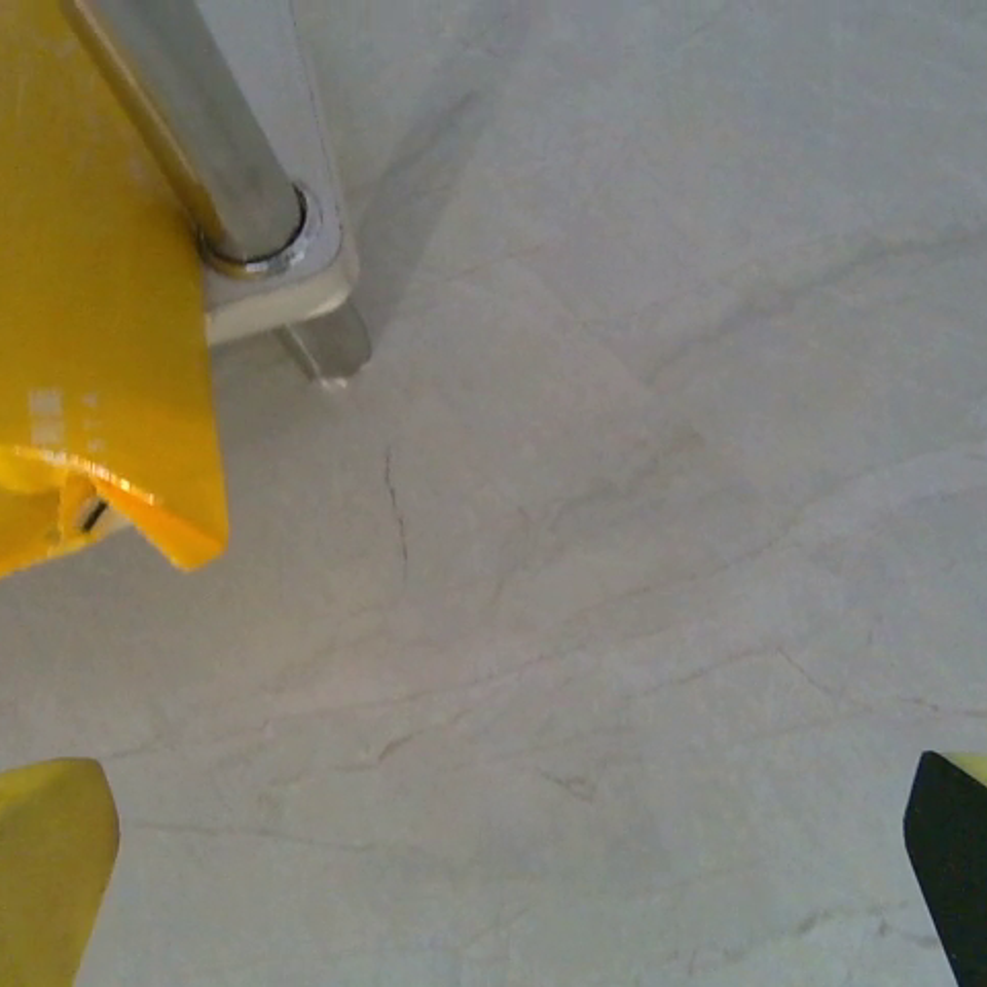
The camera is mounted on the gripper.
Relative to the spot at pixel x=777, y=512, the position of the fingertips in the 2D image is lower.
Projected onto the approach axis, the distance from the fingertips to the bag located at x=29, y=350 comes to 8.1 centimetres.
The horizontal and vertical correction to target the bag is 9.1 centimetres to the left and 3.0 centimetres up.
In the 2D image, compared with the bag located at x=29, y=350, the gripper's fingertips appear lower.
